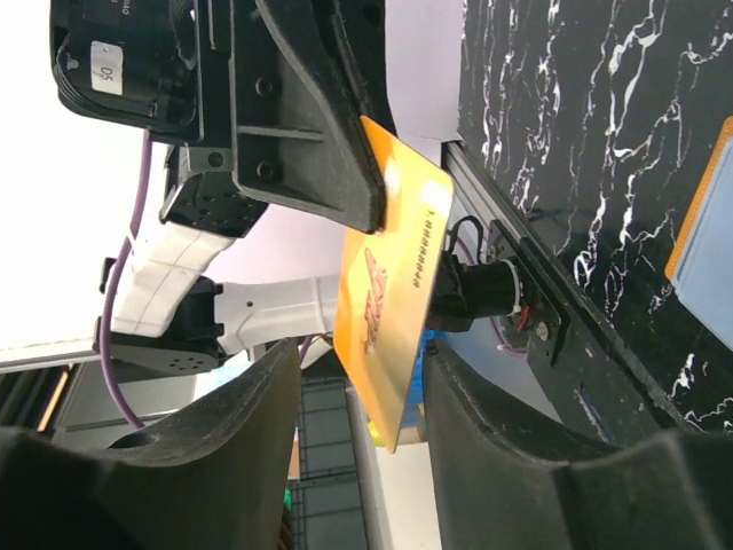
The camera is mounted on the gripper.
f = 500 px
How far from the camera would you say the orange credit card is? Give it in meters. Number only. 0.134
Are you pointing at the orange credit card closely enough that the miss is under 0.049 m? Yes
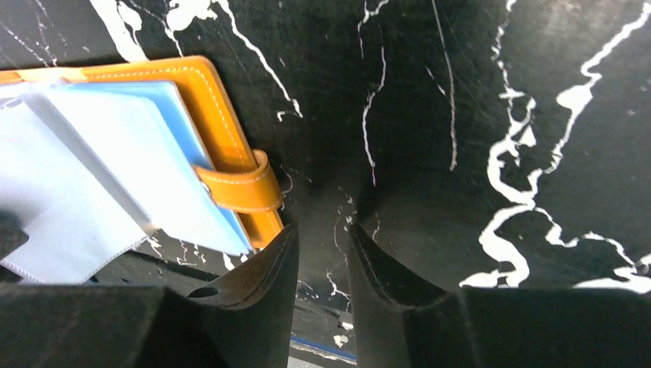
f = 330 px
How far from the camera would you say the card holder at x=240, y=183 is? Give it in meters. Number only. 0.125
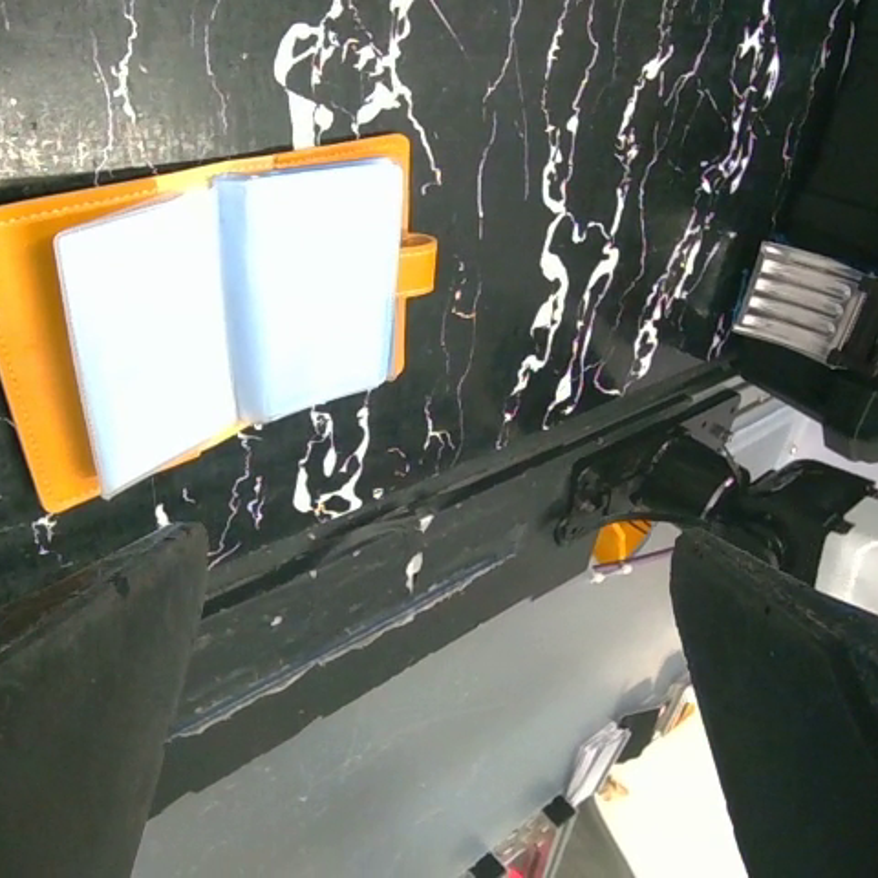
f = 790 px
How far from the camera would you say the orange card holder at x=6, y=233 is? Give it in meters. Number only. 0.216
